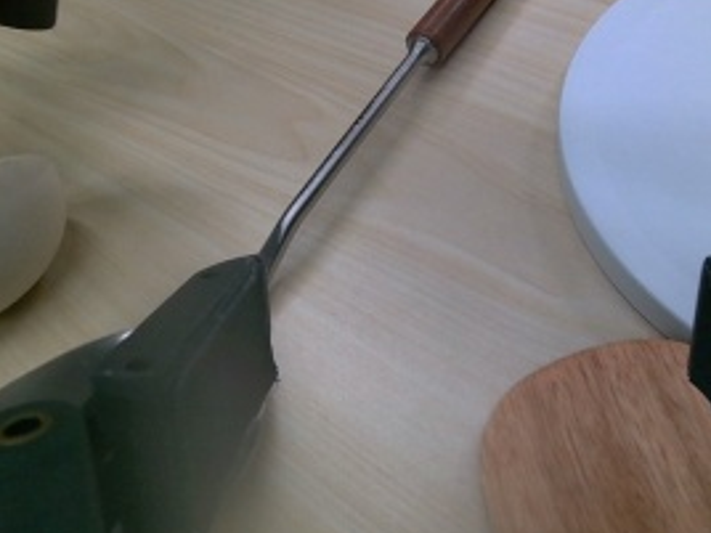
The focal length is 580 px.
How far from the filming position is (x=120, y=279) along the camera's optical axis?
0.216 m

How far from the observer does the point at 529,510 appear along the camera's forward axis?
13.5 centimetres

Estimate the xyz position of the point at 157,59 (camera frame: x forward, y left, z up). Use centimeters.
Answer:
(28.3, 9.2, 9.8)

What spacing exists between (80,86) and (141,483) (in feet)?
0.864

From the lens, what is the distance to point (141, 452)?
6.9 centimetres

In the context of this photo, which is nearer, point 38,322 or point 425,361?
point 425,361

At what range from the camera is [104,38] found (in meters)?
0.304

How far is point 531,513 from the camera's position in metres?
0.135

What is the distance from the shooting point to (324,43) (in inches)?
10.25

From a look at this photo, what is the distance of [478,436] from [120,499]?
0.104 metres

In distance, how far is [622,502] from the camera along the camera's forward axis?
0.429ft

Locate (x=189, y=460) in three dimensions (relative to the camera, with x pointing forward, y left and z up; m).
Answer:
(0.072, 0.019, -0.023)

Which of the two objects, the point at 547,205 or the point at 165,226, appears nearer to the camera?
the point at 547,205

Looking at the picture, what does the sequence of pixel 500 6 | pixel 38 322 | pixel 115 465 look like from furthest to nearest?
pixel 500 6
pixel 38 322
pixel 115 465

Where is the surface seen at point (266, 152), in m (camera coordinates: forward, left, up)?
(0.232, 0.034, 0.045)

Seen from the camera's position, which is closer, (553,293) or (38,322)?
(553,293)

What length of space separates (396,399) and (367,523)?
3.3 cm

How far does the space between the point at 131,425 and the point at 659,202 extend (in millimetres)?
156

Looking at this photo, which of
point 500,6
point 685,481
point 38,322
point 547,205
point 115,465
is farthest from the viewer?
point 500,6

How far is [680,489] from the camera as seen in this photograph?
0.420ft

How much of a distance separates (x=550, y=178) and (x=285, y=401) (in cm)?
11.3

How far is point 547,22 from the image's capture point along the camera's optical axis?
23.3 cm

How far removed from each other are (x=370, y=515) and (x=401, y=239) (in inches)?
3.38
